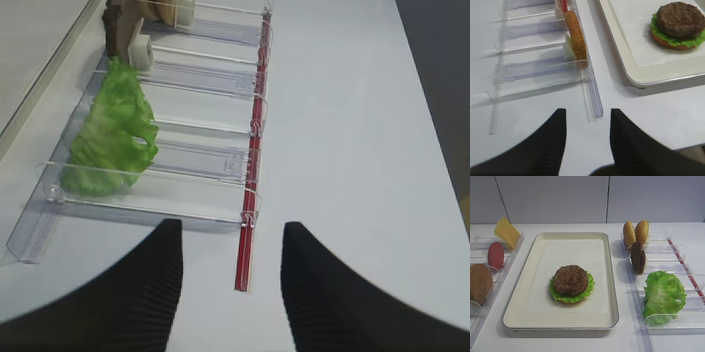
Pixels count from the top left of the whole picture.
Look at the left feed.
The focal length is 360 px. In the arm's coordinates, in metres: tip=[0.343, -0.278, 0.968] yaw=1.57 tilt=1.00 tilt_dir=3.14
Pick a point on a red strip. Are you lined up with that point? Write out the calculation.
Red strip: pixel (249, 243)
Going straight down, the gripper lands at: (229, 336)
Error right in the picture ≈ 0.015 m
Error up in the picture ≈ 0.073 m
Picture right, in the arm's axes = (cos(yaw), sin(yaw)) = (cos(1.57), sin(1.57)) = (0.001, 1.000)
Picture up, in the arm's axes = (-sin(yaw), cos(yaw)) = (-1.000, 0.001)
Move = error right · picture right + error up · picture up = 0.015 · (0.001, 1.000) + 0.073 · (-1.000, 0.001) = (-0.073, 0.015) m
New position = tip + move = (0.343, -0.278) + (-0.073, 0.015) = (0.270, -0.263) m
Length of the move = √((-0.073)² + 0.015²) = 0.075 m
Lined up (within 0.02 m)? 0.075 ≥ 0.02, so no
